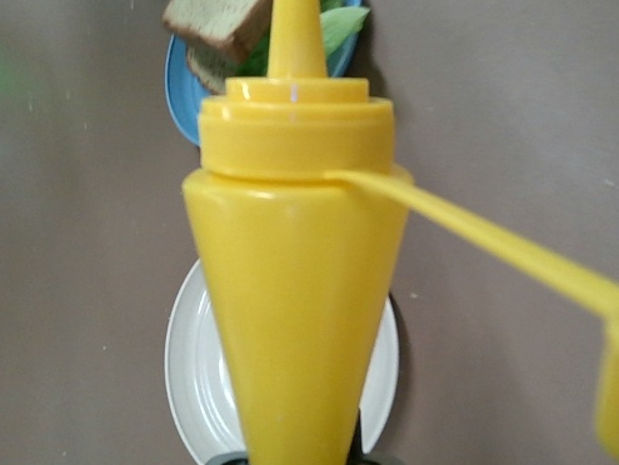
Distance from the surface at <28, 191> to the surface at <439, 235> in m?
Approx. 0.525 m
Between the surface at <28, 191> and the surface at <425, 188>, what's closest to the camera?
The surface at <425, 188>
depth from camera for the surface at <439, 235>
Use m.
Approx. 0.316 m
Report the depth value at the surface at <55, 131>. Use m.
Approx. 0.614 m
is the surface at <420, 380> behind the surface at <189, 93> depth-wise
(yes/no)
No
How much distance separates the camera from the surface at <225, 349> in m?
Approx. 0.109 m
